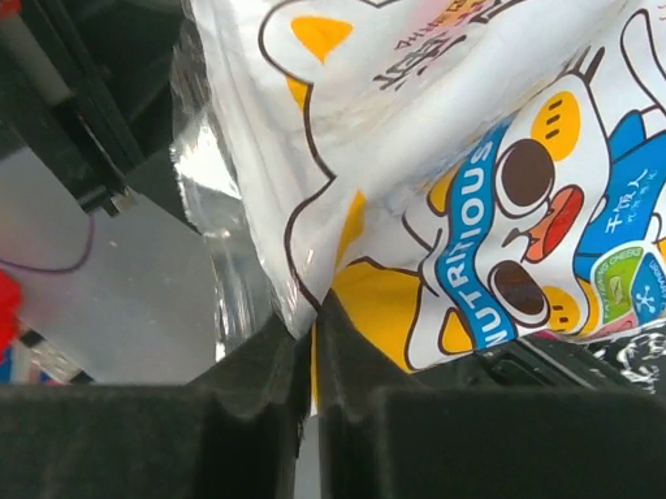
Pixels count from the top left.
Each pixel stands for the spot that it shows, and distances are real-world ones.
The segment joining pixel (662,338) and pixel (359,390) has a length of 41.3 cm.
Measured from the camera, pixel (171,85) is 17.7 cm away.
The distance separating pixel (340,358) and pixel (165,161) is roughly 48.5 cm.
